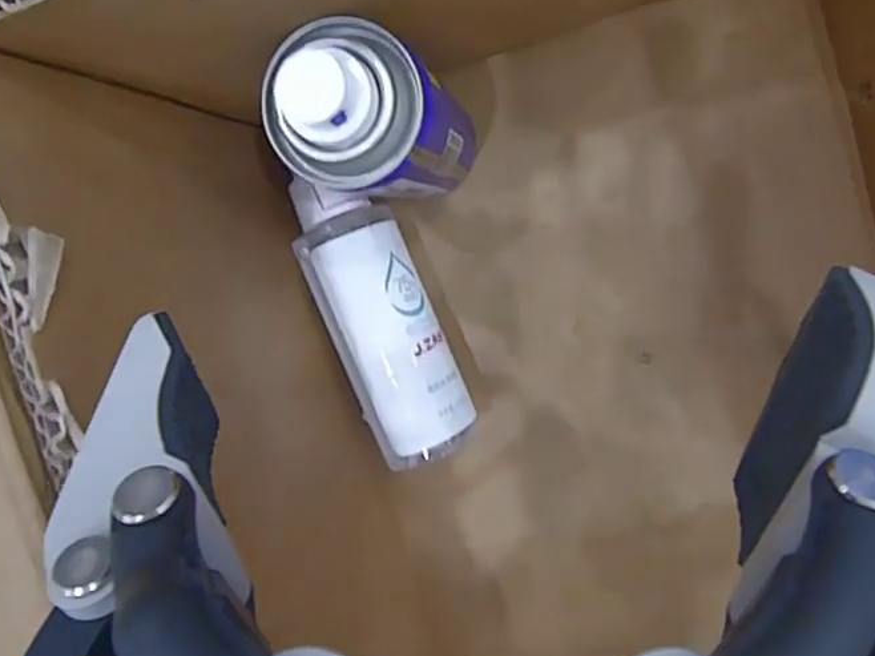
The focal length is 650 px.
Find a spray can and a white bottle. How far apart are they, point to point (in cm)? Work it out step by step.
Spray can: pixel (353, 111), depth ≈ 15.3 cm
White bottle: pixel (358, 266), depth ≈ 22.2 cm
Offset across the image ≈ 4.2 cm
Depth offset = 22.2 - 15.3 = 6.9 cm
Total distance = √(offset across the image² + depth offset²) = √(4.2² + 6.9²) = 8.1 cm
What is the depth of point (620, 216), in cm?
25.6
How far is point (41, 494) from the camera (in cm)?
11.8
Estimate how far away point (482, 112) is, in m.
0.258
